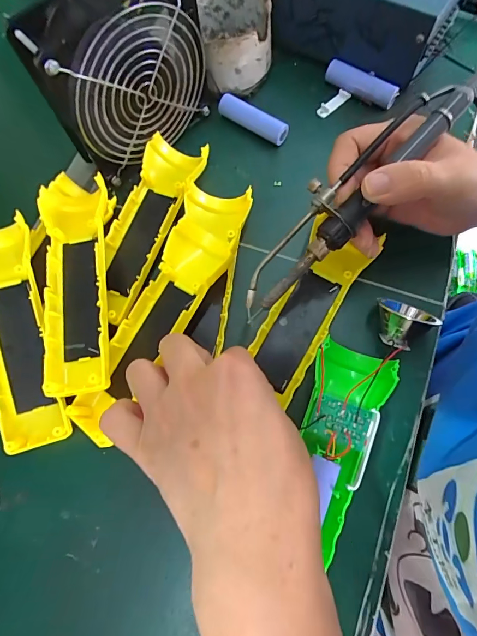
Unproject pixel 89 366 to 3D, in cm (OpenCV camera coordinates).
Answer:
(-10.2, 3.4, 25.3)

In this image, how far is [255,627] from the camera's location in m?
0.12

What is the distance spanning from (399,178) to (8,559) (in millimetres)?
340

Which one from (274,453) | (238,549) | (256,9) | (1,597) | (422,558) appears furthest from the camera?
(256,9)

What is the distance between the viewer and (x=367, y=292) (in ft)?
0.94

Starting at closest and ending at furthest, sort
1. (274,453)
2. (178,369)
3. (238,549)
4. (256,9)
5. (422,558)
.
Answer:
(238,549) → (274,453) → (178,369) → (422,558) → (256,9)

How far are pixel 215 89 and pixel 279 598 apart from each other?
1.203 feet

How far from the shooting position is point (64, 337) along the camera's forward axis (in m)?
0.26

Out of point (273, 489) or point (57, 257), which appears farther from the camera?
point (57, 257)

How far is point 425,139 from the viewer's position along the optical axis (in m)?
0.22

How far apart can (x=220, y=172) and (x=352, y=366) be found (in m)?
0.20

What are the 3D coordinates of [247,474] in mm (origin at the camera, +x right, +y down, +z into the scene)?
(4, 65, 153)

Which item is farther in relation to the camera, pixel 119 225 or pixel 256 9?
pixel 256 9

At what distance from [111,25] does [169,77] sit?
2.50 inches

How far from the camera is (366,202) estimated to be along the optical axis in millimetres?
217

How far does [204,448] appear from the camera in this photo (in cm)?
16.6

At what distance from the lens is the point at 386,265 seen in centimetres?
29.3

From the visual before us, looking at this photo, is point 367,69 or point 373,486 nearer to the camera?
point 373,486

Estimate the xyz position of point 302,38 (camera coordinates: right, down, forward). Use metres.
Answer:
(0.059, -0.258, 0.339)

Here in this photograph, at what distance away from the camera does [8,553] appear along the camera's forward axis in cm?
24.1

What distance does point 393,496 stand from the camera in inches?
9.38

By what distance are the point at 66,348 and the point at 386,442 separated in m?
0.23

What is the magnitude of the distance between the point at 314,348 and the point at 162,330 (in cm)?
11.2
